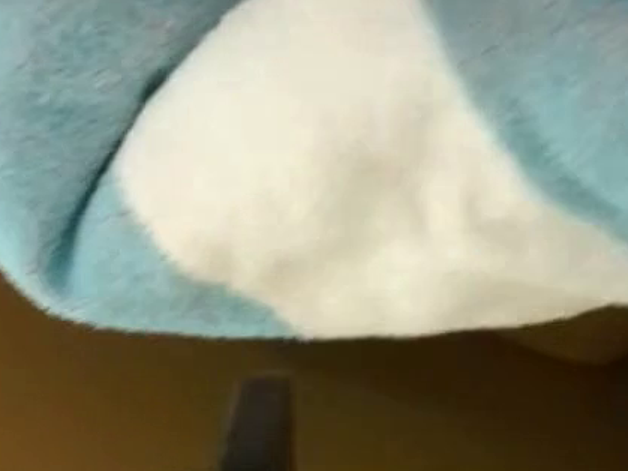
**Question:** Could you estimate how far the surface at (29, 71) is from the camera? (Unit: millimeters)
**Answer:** 288 millimeters.

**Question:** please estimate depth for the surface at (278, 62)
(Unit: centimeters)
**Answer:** 27 centimeters.

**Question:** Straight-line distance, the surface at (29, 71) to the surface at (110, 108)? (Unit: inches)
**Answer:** 1 inch.

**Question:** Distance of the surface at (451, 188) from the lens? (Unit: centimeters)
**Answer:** 27 centimeters.

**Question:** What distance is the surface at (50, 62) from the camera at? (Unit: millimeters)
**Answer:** 287 millimeters.

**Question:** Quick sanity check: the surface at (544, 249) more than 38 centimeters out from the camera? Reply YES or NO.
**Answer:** NO.

